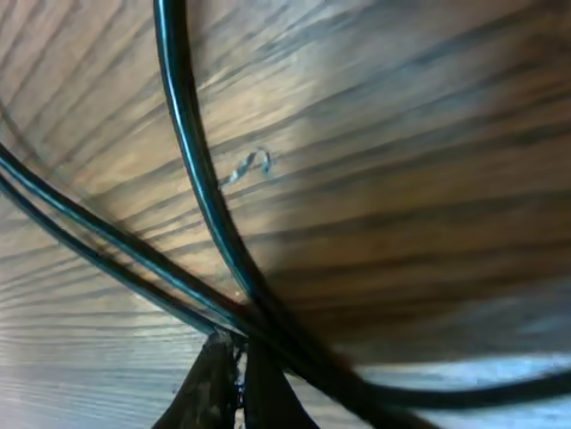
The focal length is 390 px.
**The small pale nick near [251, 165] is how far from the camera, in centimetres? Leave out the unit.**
8.1

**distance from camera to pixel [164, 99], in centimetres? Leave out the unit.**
8.3

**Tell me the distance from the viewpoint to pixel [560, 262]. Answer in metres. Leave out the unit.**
0.065

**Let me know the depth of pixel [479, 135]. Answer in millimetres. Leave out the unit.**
62

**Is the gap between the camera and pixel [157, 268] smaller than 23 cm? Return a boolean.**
True

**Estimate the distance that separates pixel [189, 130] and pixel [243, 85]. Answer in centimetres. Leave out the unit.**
1.6

